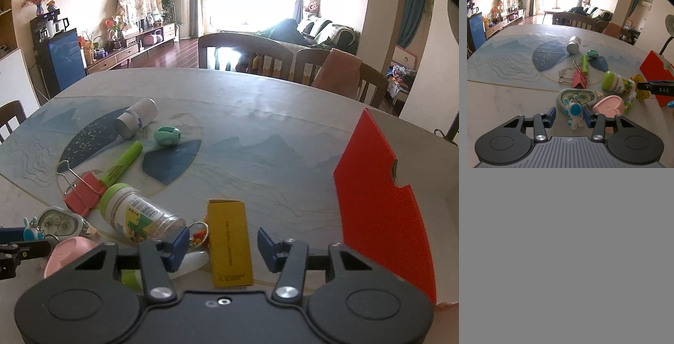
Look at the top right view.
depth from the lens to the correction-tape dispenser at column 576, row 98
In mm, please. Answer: 152 mm
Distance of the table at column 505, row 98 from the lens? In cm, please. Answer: 16.7 cm
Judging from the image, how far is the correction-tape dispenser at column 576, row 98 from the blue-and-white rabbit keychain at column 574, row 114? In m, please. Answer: 0.027 m
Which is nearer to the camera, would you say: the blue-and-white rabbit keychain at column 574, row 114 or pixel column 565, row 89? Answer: the blue-and-white rabbit keychain at column 574, row 114
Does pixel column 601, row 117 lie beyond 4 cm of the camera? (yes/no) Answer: yes
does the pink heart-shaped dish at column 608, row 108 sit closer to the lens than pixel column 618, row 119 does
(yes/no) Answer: no
